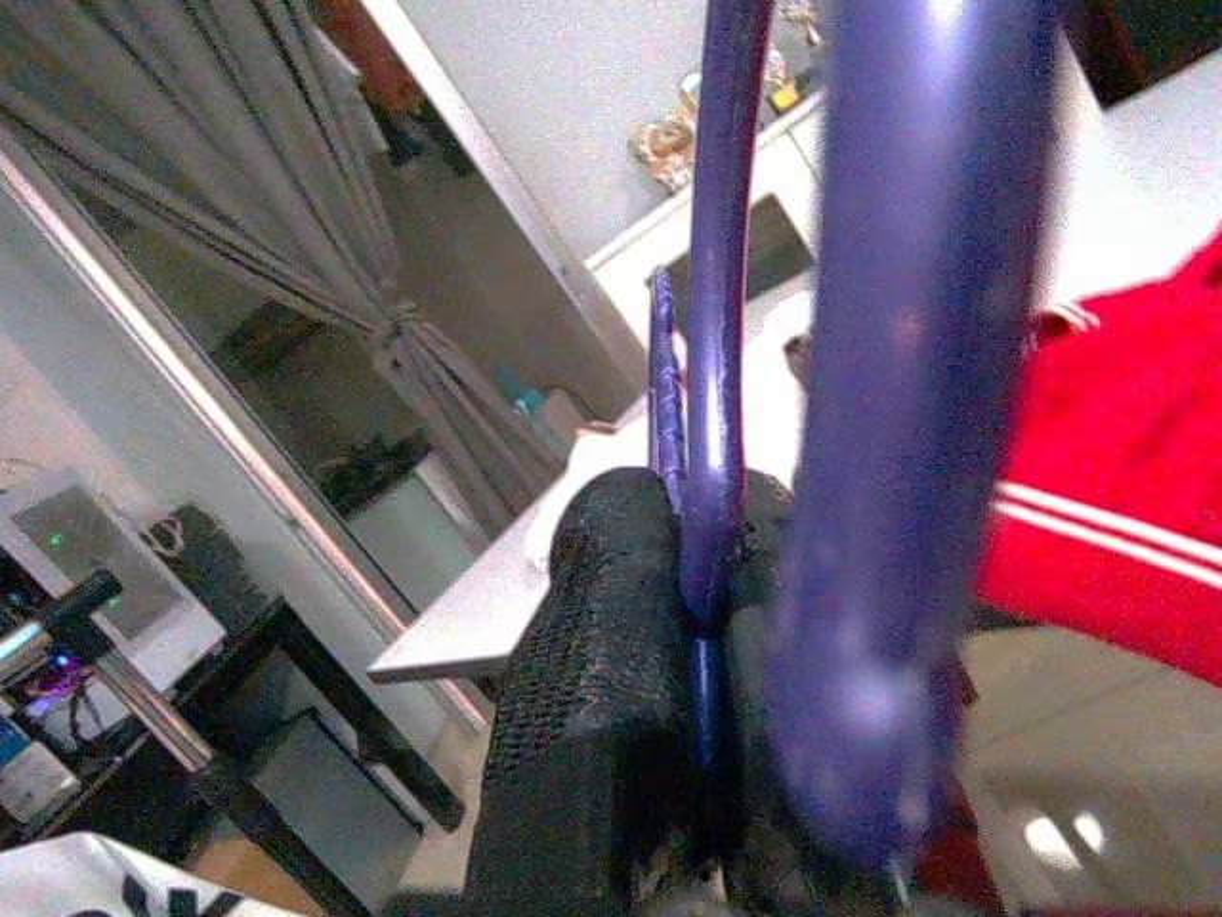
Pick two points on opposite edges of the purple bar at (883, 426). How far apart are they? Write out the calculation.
Physical size ≈ 1.3 cm
Endpoints: (805, 418), (1007, 439)
Size in pixels = √((1007 − 805)² + (439 − 418)²) = 203 px
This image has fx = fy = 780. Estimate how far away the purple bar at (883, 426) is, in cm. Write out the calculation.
Depth = focal length × physical size / size in pixels = 780 × 1.3 / 203 = 5.0 cm
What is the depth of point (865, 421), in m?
0.052
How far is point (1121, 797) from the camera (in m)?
0.897
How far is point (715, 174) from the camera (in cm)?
7.3
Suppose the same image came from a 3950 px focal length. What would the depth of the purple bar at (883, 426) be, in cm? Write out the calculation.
Depth = focal length × physical size / size in pixels = 3950 × 1.3 / 203 = 25.3 cm
